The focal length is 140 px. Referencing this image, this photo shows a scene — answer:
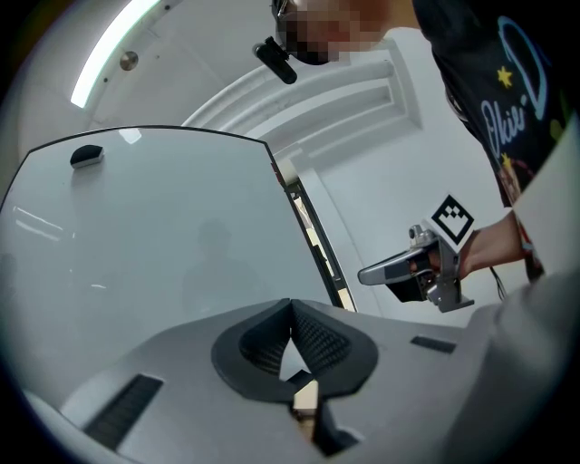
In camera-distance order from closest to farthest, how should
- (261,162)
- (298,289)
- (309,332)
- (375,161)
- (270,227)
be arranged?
1. (309,332)
2. (298,289)
3. (270,227)
4. (261,162)
5. (375,161)

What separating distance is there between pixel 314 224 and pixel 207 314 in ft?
2.946

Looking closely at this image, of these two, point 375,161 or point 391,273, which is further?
point 375,161

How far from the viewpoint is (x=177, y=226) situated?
0.893 ft

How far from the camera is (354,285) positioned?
0.663 metres

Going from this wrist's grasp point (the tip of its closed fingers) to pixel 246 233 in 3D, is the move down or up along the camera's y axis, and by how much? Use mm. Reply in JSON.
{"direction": "up", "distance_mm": 47}

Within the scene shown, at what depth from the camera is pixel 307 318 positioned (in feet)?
0.267

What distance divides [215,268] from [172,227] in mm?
143

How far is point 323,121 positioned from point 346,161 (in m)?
0.434

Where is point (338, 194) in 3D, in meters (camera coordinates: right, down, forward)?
(0.313, -0.227, 0.800)

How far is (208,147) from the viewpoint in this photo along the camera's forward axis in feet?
1.400

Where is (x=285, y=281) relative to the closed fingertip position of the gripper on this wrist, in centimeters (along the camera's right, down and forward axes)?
(-1.4, 8.7, 25.5)

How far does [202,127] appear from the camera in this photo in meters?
0.658

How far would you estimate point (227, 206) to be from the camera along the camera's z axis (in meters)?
0.370

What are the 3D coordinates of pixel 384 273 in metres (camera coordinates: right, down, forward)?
(0.140, 0.062, 0.169)

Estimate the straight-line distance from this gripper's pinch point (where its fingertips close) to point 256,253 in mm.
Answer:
263

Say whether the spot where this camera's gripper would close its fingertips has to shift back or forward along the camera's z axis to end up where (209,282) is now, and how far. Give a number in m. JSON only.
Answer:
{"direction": "forward", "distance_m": 0.155}

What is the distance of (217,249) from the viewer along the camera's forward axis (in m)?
0.306

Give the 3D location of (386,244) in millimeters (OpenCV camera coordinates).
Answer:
(550, 74, 664)

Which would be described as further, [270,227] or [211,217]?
[270,227]

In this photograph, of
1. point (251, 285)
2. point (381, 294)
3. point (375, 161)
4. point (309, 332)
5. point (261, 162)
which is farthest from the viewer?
point (375, 161)

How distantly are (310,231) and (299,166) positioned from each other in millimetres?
491

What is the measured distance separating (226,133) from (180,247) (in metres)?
0.551

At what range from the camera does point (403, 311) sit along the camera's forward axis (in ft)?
1.823

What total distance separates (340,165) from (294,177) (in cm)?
39.1

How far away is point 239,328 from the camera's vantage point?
0.059 metres

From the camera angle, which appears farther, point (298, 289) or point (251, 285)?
point (298, 289)
